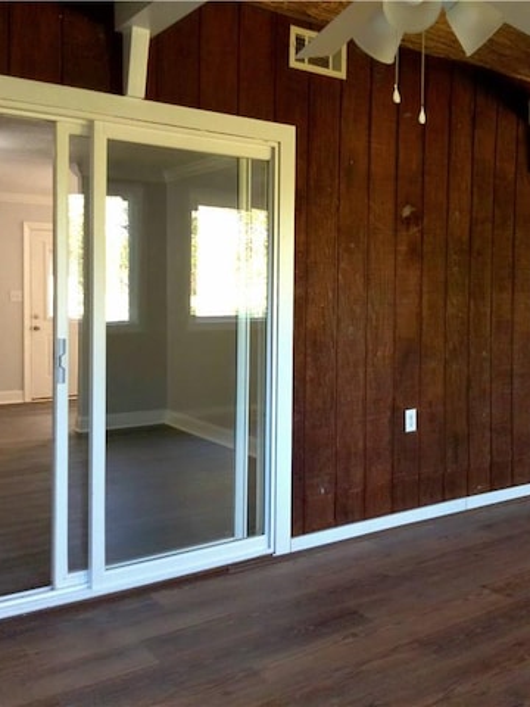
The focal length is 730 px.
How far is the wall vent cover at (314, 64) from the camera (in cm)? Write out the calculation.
Edge pixels: (289, 46), (347, 60)
Real size: about 28.3 cm
Size in pixels = sqrt((347 - 289)^2 + (60 - 46)^2) = 60 px
Depth = focal length * real size / size in pixels = 730 * 28.3 / 60 = 344.3 cm
